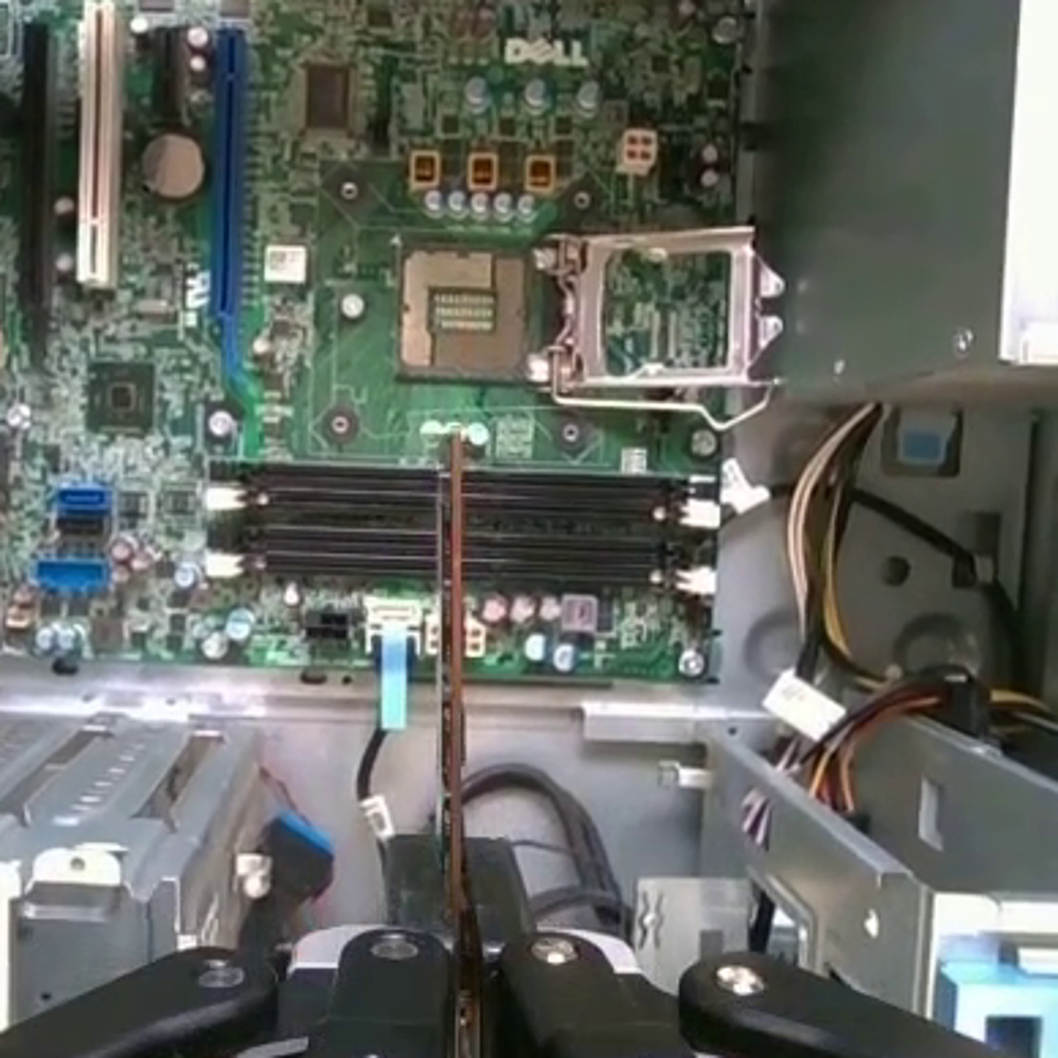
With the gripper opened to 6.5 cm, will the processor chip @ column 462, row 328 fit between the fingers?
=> Yes.
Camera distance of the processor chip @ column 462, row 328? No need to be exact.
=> 35 cm.
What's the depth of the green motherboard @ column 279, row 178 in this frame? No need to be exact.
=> 35 cm.
